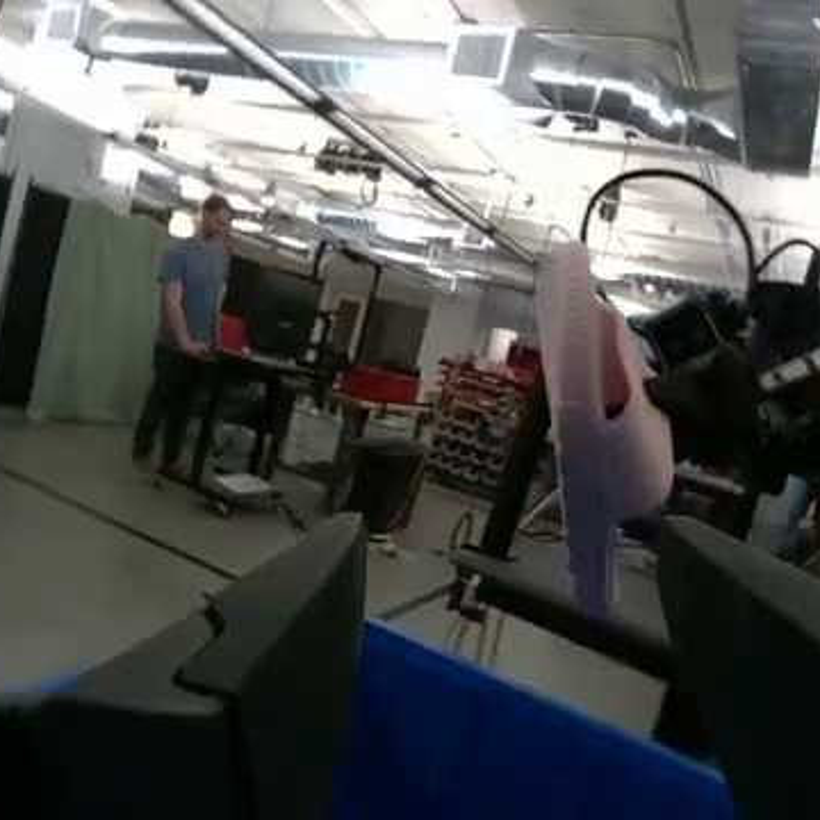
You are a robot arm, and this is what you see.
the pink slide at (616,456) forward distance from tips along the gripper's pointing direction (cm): 23.9
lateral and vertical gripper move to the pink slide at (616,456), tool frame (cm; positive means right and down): +7.2, +8.7
